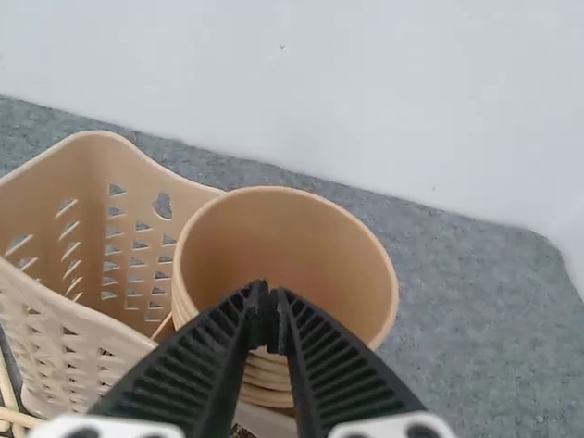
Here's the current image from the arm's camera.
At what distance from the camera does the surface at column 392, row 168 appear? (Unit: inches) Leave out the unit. 18.4
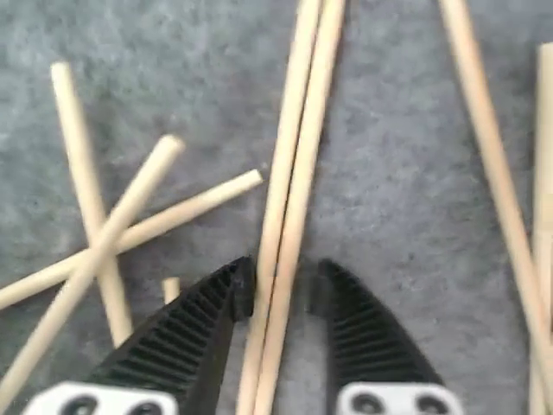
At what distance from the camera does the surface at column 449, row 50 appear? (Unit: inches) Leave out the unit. 4.6
